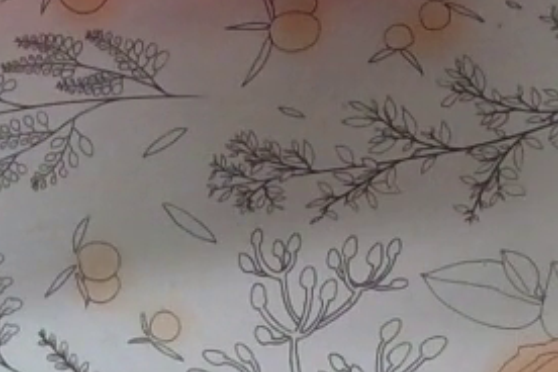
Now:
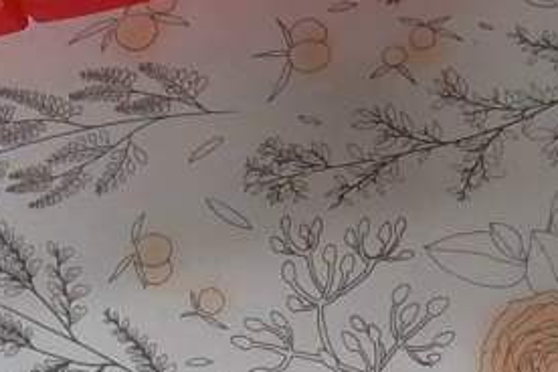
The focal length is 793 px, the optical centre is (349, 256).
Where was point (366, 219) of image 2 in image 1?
[354, 238]
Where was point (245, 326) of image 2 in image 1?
[204, 358]
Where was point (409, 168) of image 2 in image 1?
[409, 178]
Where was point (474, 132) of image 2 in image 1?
[490, 137]
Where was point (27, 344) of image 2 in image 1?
out of view
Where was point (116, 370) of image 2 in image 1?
out of view
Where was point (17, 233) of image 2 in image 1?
out of view
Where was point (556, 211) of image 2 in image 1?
out of view
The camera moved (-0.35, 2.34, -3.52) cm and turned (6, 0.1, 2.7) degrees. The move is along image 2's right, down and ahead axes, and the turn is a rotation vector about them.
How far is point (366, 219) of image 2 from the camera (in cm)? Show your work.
Match in image 1: (354, 238)
Lens distortion: small
Corrected for the turn = (354, 238) rotated by (-6, -0.1, -2.7) degrees = (354, 321)
Disparity in y = 321 - 219 = 102 px
Pixels from centre = 321 - 256 = 65 px
Depth = (focal length · move down - pixels from centre · move ahead) / disparity = (793 · 2.34 - 65 · (-3.52)) / 102 = (1855.62 - (-228.8)) / 102 = 2084.42 / 102 = 20.4 cm
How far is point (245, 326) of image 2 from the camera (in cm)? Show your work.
Match in image 1: (204, 358)
Lens distortion: small
Corrected for the turn = (204, 358) rotated by (-6, -0.1, -2.7) degrees = (207, 451)
Disparity in y = 451 - 326 = 125 px
Pixels from centre = 451 - 256 = 195 px
Depth = (focal length · move down - pixels from centre · move ahead) / disparity = (793 · 2.34 - 195 · (-3.52)) / 125 = (1855.62 - (-686.4)) / 125 = 2542.02 / 125 = 20.3 cm
